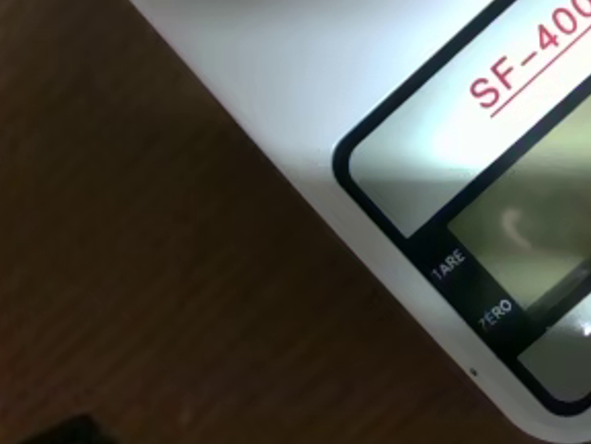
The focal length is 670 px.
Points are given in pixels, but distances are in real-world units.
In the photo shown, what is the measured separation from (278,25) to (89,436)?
0.063m

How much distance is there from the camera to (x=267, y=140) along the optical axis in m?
0.102

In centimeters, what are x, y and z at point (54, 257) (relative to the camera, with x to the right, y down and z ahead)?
(-4.4, 0.7, 13.7)

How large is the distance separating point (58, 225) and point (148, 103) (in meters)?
0.029

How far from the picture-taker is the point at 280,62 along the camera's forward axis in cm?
10.0

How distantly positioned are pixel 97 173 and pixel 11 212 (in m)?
0.019

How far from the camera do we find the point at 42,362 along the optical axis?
0.138m

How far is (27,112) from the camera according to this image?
13.8 cm

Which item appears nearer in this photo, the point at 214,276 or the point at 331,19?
the point at 331,19

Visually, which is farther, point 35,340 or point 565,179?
point 35,340

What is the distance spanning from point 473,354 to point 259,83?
5.2 cm

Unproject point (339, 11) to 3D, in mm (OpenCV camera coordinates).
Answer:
(7, -30, 98)

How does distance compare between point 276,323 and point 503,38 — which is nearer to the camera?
point 503,38

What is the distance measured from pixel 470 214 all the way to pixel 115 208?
69 mm

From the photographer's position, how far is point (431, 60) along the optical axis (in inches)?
3.77

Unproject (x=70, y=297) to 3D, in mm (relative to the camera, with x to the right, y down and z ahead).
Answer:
(-41, 14, 137)

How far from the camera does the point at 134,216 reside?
0.437 ft

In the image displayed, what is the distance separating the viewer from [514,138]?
0.095m

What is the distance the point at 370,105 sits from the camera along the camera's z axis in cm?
9.8

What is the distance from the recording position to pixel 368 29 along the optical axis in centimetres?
9.7
